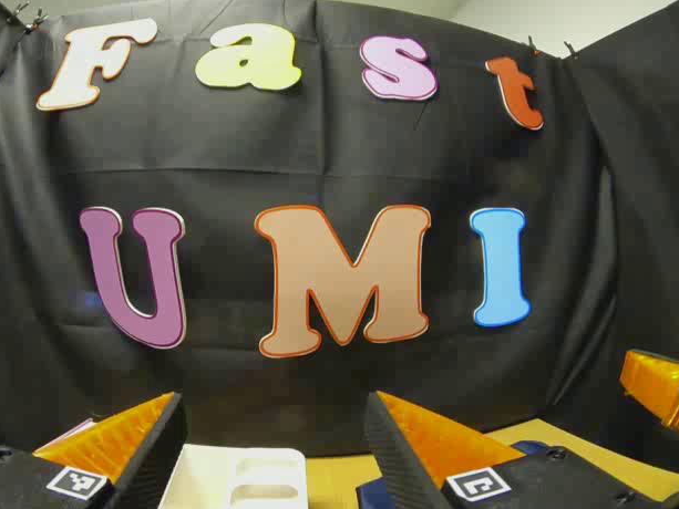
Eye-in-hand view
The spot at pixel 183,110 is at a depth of 68 centimeters.
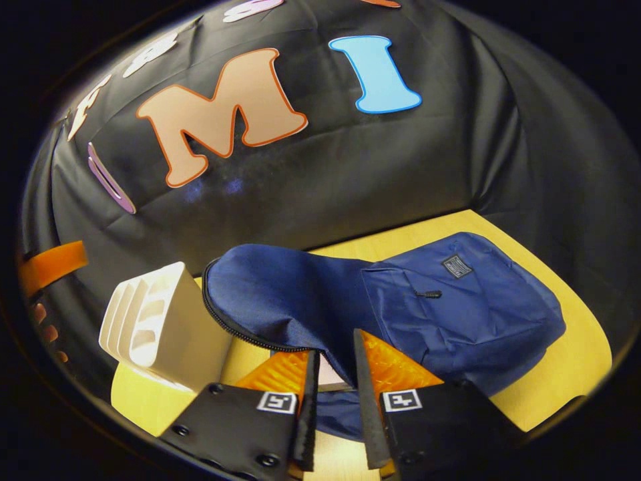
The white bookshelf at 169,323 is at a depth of 23 centimeters.
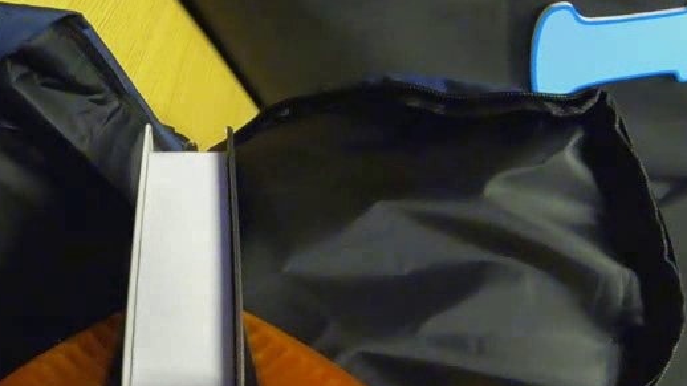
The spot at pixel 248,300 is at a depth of 14 centimeters.
